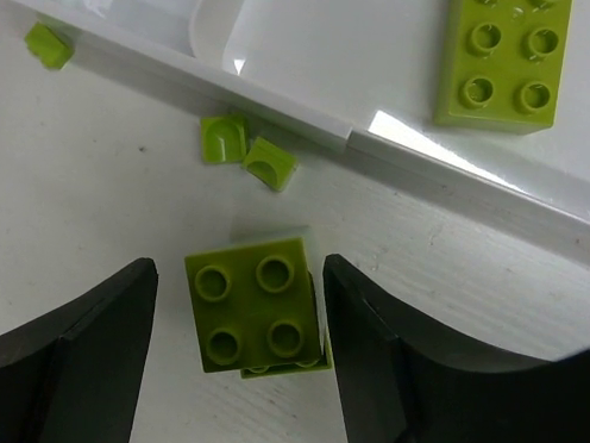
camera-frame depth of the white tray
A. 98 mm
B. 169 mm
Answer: B
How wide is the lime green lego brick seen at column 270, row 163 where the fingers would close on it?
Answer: 16 mm.
